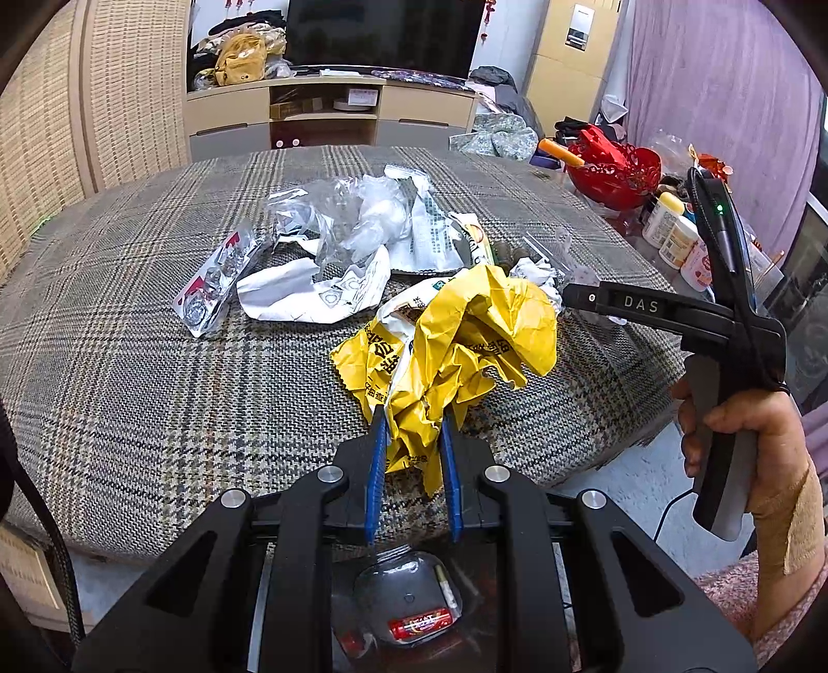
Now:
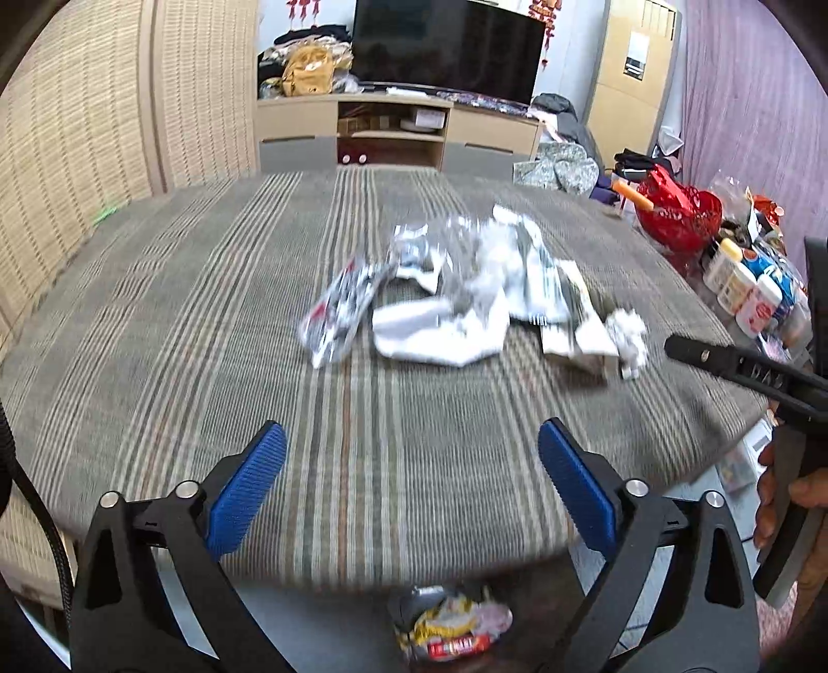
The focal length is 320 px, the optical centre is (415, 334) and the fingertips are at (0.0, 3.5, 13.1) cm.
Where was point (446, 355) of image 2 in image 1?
[315, 314]
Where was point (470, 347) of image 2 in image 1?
[344, 305]
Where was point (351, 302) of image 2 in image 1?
[236, 274]
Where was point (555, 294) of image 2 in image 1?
[445, 245]
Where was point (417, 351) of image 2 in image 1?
[284, 312]
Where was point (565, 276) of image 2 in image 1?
[460, 227]
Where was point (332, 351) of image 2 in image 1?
[211, 322]
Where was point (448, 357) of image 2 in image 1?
[318, 316]
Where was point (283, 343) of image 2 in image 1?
[170, 320]
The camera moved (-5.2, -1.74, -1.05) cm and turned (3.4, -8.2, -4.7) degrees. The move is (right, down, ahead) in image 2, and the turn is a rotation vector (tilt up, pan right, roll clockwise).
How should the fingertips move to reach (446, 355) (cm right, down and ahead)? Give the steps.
Same point in image 1: (315, 314)
Lens distortion: small
Corrected for the turn = (315, 314) rotated by (-3.4, 8.2, 4.7) degrees = (365, 327)
Parallax in x = 365 - 446 = -81 px
Pixels from centre = 365 - 415 = -50 px
Depth = (focal length * move right - pixels from centre * move ahead) / parallax = (320 * (-5.2) - (-50) * (-1.05)) / (-81) = (-1664 - 52.5) / (-81) = -1716.5 / (-81) = 21.2 cm
Right of the camera = (x - centre x) * depth / focal length = (446 - 415) * 21.2 / 320 = 2.1 cm
Down from the camera = (y - centre y) * depth / focal length = (355 - 334) * 21.2 / 320 = 1.4 cm
Offset = (right, down, depth) - fingertips = (2.1, 1.4, 21.2) - (0.0, 3.5, 13.1) = (2.1, -2.1, 8.1) cm
Is that point where the fingertips would close? no
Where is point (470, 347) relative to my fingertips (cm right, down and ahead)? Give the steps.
Same point in image 1: (344, 305)
Lens distortion: small
Corrected for the turn = (344, 305) rotated by (-3.4, 8.2, 4.7) degrees = (393, 321)
Parallax in x = 393 - 470 = -77 px
Pixels from centre = 393 - 415 = -22 px
Depth = (focal length * move right - pixels from centre * move ahead) / parallax = (320 * (-5.2) - (-22) * (-1.05)) / (-77) = (-1664 - 23.1) / (-77) = -1687.1 / (-77) = 21.9 cm
Right of the camera = (x - centre x) * depth / focal length = (470 - 415) * 21.9 / 320 = 3.8 cm
Down from the camera = (y - centre y) * depth / focal length = (347 - 334) * 21.9 / 320 = 0.9 cm
Offset = (right, down, depth) - fingertips = (3.8, 0.9, 21.9) - (0.0, 3.5, 13.1) = (3.8, -2.6, 8.8) cm
Is that point where the fingertips would close? no
